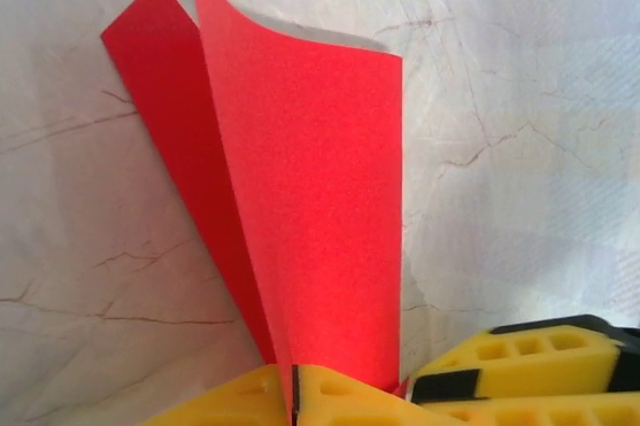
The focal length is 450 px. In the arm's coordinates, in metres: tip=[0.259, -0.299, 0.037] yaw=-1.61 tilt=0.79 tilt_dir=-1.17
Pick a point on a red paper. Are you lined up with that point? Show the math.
Red paper: pixel (310, 109)
Spot straight below the gripper: (235, 357)
Offset right in the picture ≈ 0.021 m
Offset up in the picture ≈ 0.059 m
Picture right, in the arm's axes = (cos(yaw), sin(yaw)) = (cos(-1.61), sin(-1.61)) = (-0.039, -0.999)
Picture up, in the arm's axes = (-sin(yaw), cos(yaw)) = (0.999, -0.039)
Move = offset right · picture right + offset up · picture up = 0.021 · (-0.039, -0.999) + 0.059 · (0.999, -0.039) = (0.058, -0.023) m
New position = tip + move = (0.259, -0.299) + (0.058, -0.023) = (0.317, -0.322) m
Length of the move = √(0.058² + (-0.023)²) = 0.062 m
Lined up (within 0.02 m)? 0.062 ≥ 0.02, so no
